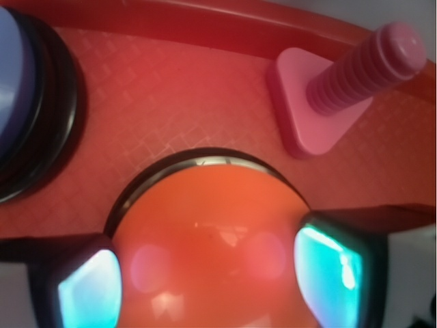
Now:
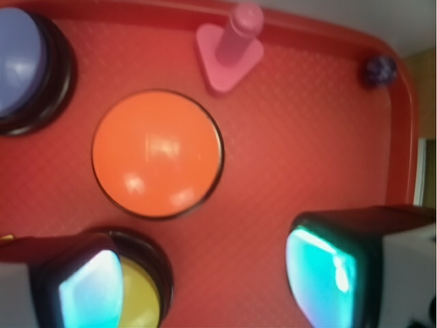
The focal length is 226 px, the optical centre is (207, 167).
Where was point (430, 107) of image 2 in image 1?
out of view
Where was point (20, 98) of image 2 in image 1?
out of view
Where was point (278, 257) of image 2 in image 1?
out of view
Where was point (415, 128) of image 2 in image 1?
out of view
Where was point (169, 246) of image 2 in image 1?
out of view
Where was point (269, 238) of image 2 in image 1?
out of view
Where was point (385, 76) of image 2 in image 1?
out of view
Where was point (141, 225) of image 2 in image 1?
out of view
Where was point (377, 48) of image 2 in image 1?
out of view
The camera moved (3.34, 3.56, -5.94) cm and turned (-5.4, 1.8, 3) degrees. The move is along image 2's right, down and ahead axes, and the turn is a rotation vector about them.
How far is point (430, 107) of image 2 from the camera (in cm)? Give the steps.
Match in image 1: out of view, so can't triangulate
Depth by eye: about 16.5 cm
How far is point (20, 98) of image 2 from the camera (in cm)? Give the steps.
Match in image 1: out of view, so can't triangulate
Depth by eye: about 12.6 cm
